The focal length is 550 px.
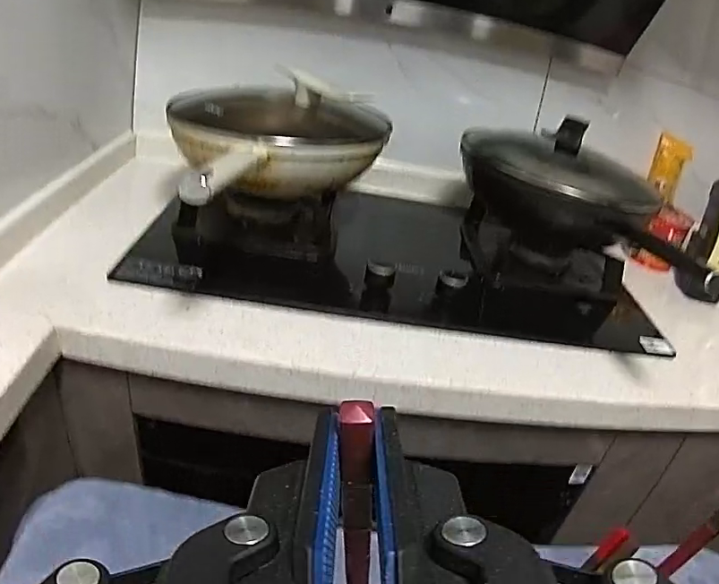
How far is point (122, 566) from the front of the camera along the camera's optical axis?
0.369 meters

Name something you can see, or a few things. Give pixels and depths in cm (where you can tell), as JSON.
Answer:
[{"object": "lidded wok", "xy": [278, 145], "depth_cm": 63.0}, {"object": "dark red chopstick", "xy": [355, 504]}, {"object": "black gas hob", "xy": [399, 271]}, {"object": "black pan", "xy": [560, 182], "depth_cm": 66.2}]

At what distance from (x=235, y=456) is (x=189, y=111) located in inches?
17.57

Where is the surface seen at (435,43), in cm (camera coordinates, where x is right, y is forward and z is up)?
(14.1, 93.5, 45.6)

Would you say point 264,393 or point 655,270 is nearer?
point 264,393

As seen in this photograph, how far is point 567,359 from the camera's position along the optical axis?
638mm

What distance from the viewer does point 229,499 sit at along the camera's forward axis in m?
0.672

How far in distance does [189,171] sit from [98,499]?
710mm

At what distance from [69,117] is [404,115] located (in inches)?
23.66

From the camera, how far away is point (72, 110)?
73.6cm

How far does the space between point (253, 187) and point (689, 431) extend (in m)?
0.665

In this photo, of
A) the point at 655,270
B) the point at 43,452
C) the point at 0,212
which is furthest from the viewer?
the point at 655,270

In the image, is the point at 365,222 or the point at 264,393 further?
the point at 365,222

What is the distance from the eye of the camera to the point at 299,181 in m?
0.672

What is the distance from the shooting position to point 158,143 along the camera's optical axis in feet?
3.354

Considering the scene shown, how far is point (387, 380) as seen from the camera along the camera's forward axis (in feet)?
1.831

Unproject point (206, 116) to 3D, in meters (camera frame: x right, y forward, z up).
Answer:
(-0.198, 0.669, 0.226)

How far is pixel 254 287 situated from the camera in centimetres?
65.9
